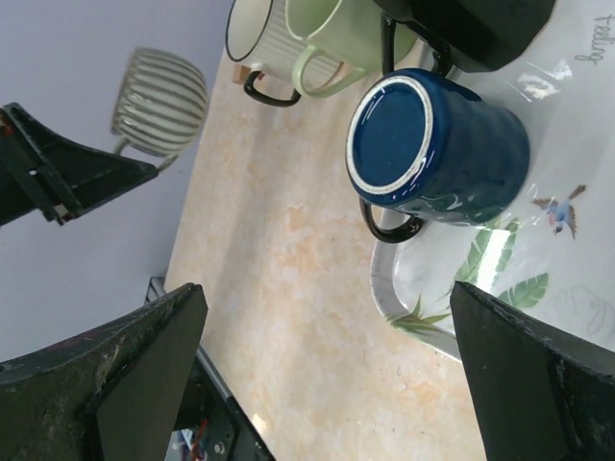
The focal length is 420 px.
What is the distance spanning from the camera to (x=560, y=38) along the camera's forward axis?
24.7cm

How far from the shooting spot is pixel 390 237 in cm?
31.0

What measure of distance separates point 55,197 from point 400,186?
0.290 meters

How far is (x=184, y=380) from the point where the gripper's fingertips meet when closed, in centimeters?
5.5

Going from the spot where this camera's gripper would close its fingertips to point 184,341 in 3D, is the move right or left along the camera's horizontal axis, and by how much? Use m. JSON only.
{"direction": "left", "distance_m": 0.045}

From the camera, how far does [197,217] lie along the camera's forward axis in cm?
67.9

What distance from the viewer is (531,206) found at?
0.825 ft

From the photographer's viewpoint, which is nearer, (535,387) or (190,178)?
(535,387)

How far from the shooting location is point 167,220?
78.8 centimetres

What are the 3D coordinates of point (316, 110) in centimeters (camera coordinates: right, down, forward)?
(1.1, -13.1, 45.6)

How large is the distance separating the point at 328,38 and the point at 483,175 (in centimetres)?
17.2

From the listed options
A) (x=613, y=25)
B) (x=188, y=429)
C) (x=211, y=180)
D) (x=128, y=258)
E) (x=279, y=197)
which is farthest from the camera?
(x=128, y=258)

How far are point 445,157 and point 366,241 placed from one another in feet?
0.542

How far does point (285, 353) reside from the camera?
0.450 metres

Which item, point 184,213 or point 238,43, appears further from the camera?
point 184,213

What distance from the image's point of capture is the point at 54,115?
2.099 feet

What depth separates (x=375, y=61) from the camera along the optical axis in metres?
0.359

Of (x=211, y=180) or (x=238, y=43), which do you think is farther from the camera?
(x=211, y=180)

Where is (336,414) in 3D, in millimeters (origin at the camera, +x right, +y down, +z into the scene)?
(27, 169, 378)

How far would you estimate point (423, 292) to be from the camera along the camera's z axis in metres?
0.312

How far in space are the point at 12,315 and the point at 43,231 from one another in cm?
15.1

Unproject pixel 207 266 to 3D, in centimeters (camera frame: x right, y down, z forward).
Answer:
(-14.8, 5.4, 63.2)

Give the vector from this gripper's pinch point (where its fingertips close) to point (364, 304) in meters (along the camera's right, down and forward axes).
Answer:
(0.044, 0.045, 0.218)

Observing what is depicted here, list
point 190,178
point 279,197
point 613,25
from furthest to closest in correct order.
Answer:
point 190,178 → point 279,197 → point 613,25

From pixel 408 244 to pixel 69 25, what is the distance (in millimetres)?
588

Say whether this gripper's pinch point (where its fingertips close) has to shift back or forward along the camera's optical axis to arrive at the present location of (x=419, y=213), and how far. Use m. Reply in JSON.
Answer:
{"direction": "forward", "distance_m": 0.107}

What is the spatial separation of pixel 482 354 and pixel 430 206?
0.141m
